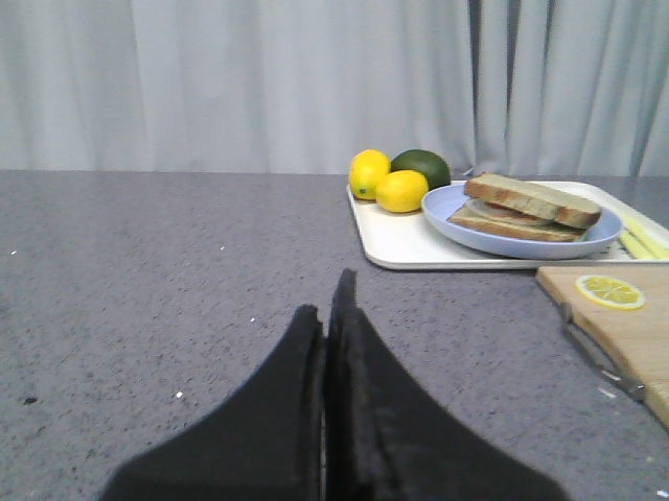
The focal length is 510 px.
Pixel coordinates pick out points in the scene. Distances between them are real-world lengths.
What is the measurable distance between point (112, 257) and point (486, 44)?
23.73 inches

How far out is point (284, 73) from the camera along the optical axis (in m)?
0.78

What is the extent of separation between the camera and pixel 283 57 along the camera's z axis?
766 millimetres

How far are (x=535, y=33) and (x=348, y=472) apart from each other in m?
0.83

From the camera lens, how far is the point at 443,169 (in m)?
0.71

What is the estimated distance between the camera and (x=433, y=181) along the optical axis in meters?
0.70

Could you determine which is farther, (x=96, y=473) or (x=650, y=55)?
(x=650, y=55)

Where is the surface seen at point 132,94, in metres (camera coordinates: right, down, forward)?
(-0.301, -0.197, 0.765)

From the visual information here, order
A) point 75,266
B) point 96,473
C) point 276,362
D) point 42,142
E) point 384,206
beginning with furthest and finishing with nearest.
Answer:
point 42,142, point 384,206, point 75,266, point 96,473, point 276,362

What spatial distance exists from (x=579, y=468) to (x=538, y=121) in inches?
25.19

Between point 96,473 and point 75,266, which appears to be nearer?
point 96,473

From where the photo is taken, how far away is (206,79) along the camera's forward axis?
0.77 meters

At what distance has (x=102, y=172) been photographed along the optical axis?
0.81 meters

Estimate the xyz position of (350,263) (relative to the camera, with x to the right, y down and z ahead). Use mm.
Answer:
(17, 39, 555)

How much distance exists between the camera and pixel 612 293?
47.8 cm

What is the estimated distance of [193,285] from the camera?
502 millimetres

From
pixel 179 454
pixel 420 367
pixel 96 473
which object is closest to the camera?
pixel 179 454

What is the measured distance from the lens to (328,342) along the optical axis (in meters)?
0.12

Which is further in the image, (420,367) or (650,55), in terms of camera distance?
(650,55)

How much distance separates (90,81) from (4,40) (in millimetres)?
122

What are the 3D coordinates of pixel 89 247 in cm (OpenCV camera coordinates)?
(-27.1, 2.3, 57.0)

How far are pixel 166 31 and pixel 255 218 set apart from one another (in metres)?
0.31

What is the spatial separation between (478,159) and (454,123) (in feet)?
0.25
